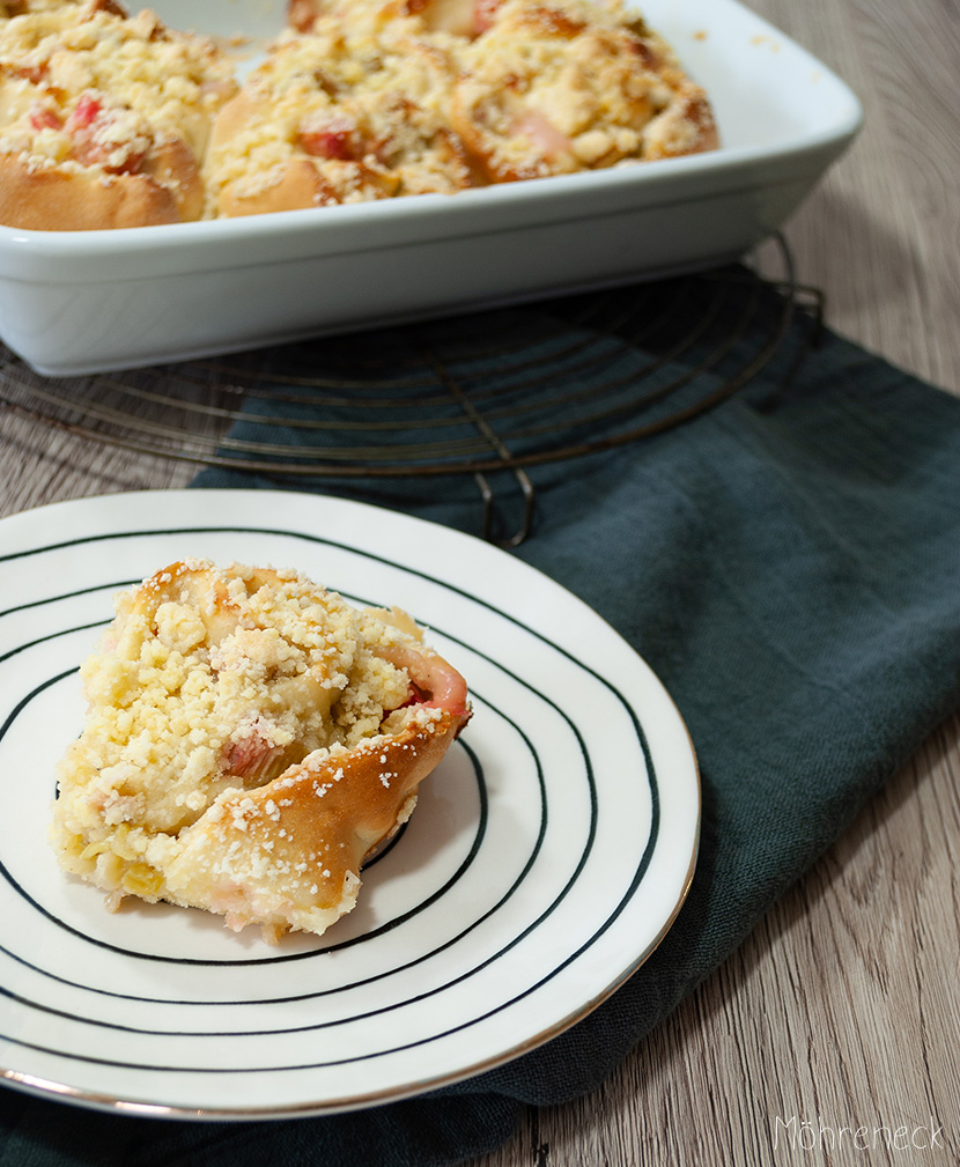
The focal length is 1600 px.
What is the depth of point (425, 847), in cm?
40.5
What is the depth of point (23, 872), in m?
0.377
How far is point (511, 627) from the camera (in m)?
0.455
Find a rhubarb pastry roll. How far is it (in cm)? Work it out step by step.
Location: (251, 746)
Endpoints: (54, 840), (436, 655)
Apparent size = √((436 − 54)² + (840 − 655)²) = 424 px
Actual size ≈ 10.0 cm
Distance from the camera = focal length × actual size / apparent size = 1600 × 10.0 / 424 = 37.7 cm
